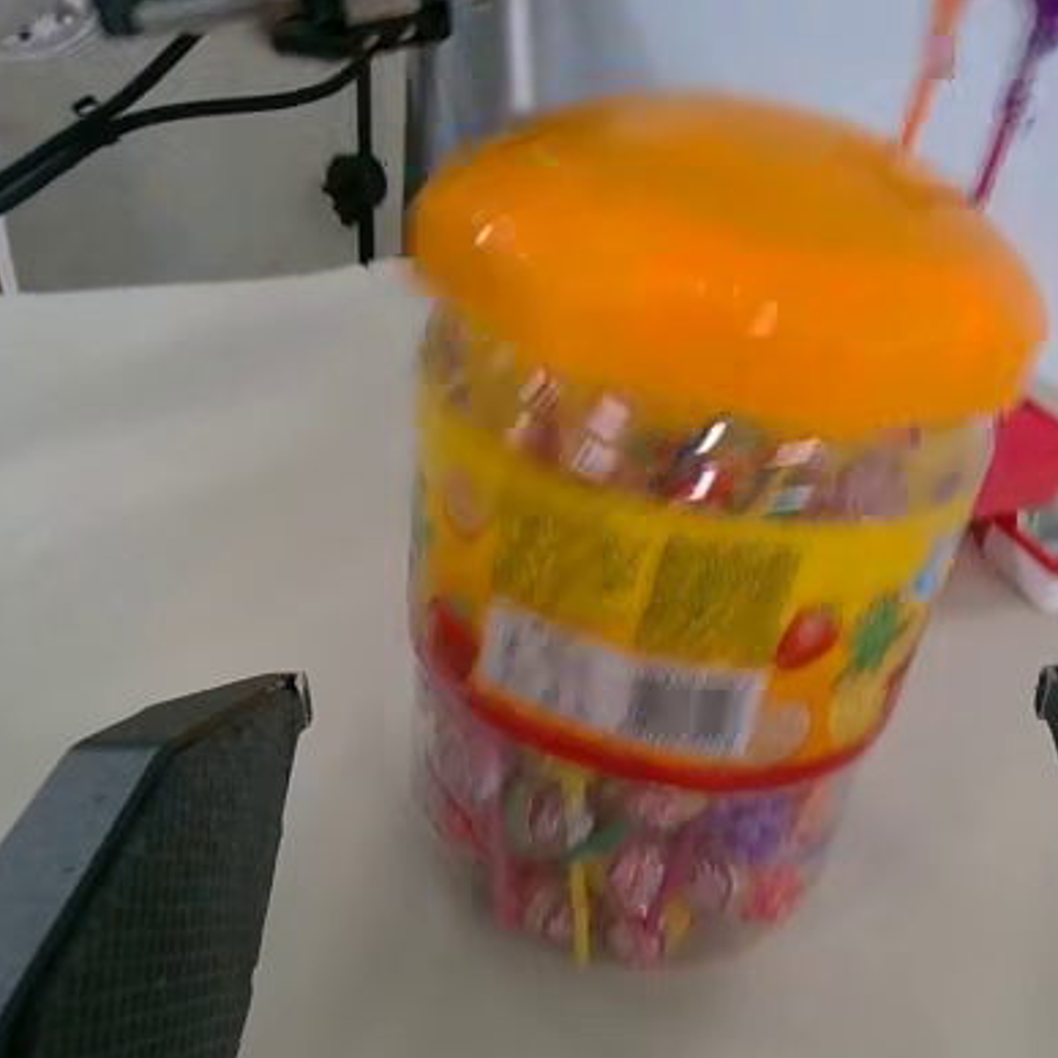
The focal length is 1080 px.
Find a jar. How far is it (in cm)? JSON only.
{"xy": [729, 344], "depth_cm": 20.1}
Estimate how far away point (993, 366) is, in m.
0.223
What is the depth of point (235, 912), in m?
0.083
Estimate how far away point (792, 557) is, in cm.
22.9
